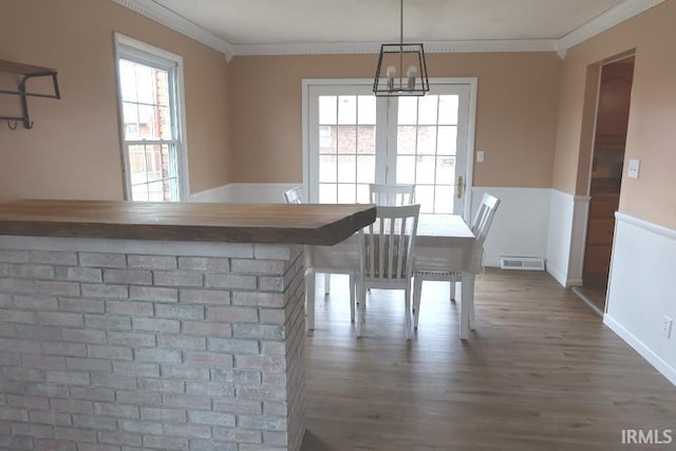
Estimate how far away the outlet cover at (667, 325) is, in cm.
275.6
